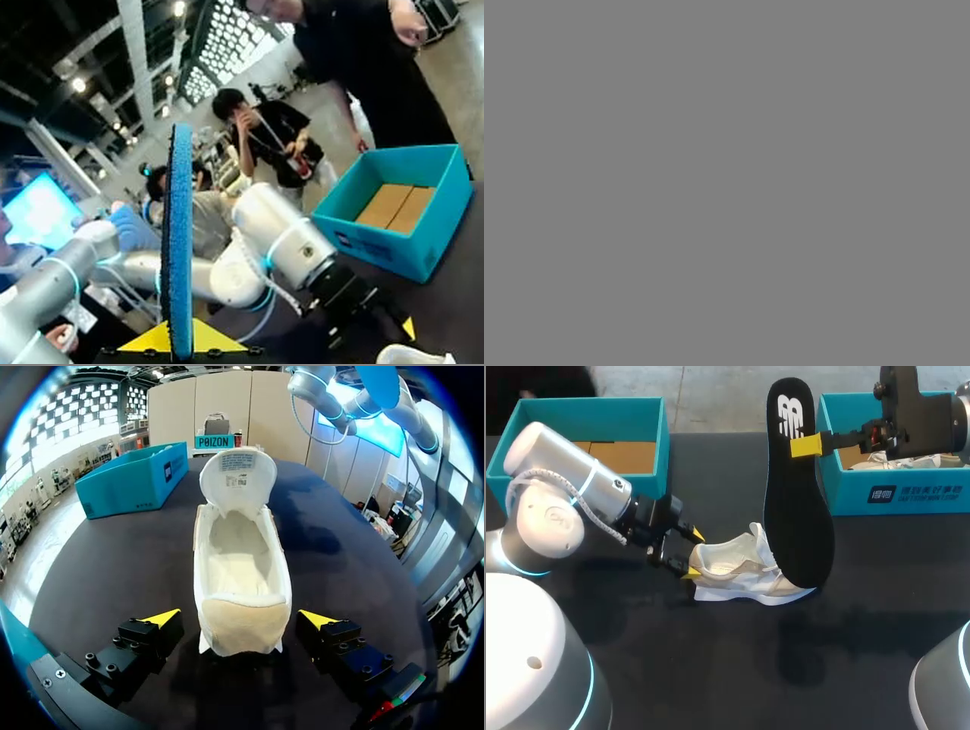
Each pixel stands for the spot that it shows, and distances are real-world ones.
1. How far is the spot at pixel <223, 43> located from the spot at pixel <201, 89>?
1.56 m
2. Which object lies further away from the lens, the spot at pixel <30, 170> or the spot at pixel <219, 8>?
The spot at pixel <219, 8>
3. dist the spot at pixel <232, 77> to the spot at pixel <30, 170>?
6.13 m
4. Range to the spot at pixel <201, 89>?
7.94 m
5. Distance of the spot at pixel <247, 73> from the lens?
7.70 m
